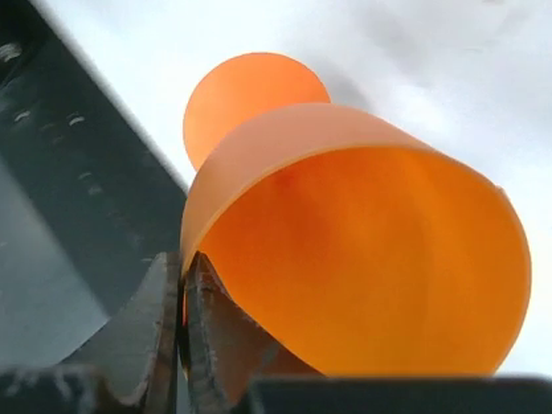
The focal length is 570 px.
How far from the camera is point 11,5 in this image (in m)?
0.466

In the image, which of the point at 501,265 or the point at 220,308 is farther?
the point at 501,265

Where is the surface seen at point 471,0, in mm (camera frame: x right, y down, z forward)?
(116, -125, 362)

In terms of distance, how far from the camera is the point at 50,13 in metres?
0.458

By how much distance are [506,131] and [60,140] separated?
0.338 meters

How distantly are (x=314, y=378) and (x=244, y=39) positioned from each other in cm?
39.7

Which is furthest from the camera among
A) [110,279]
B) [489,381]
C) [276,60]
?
[110,279]

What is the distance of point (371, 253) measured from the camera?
0.186 metres

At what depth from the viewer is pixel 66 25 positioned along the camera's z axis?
455mm

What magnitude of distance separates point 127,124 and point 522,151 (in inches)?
10.97

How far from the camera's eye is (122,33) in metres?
0.439

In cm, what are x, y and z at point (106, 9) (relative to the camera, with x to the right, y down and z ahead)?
(-13.6, -15.9, 44.1)

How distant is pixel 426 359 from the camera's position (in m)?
0.162

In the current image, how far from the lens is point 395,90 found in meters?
0.382

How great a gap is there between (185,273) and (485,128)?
0.291 meters

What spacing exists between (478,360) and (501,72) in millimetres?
256

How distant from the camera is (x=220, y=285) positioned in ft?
0.384

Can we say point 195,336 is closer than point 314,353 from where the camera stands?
Yes

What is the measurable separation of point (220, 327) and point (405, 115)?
12.32 inches

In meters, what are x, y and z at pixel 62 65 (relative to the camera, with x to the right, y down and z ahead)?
(-0.180, -0.120, 0.460)

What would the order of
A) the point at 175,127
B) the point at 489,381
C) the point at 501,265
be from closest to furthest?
the point at 489,381 < the point at 501,265 < the point at 175,127

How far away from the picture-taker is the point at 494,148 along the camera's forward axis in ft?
1.208
